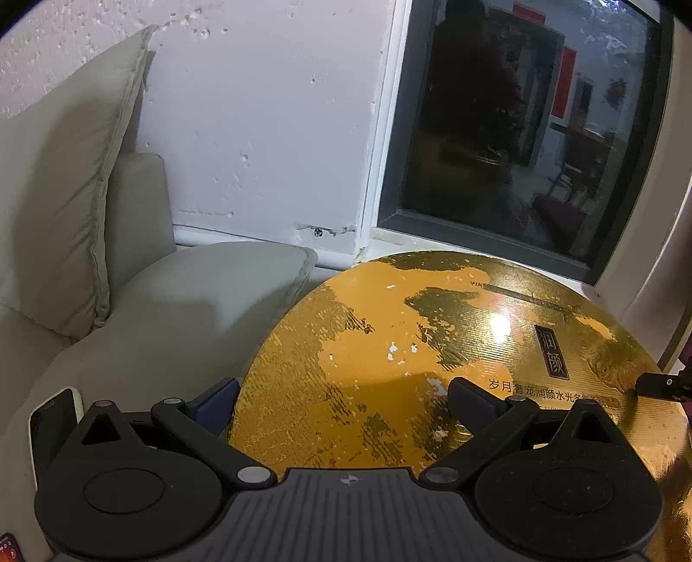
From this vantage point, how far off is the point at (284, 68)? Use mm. 324 millimeters
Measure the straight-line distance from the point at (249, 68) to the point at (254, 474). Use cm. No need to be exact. 45 centimeters
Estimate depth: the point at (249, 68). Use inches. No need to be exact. 13 inches
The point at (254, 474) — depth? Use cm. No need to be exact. 6 centimeters
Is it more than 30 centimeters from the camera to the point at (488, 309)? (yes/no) No
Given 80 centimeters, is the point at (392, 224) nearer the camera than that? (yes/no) Yes
